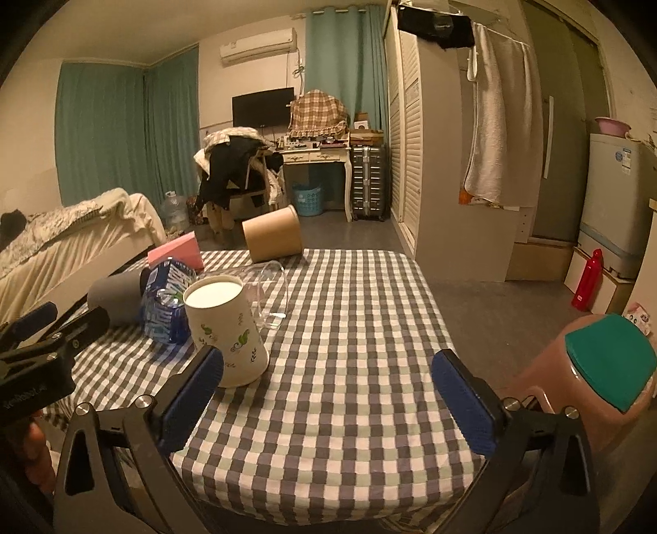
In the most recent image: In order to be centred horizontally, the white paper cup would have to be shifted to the right.
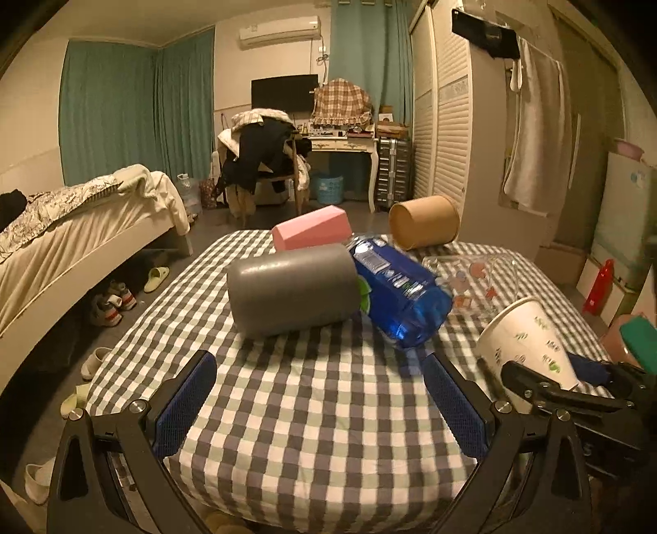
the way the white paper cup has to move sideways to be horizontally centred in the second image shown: left.
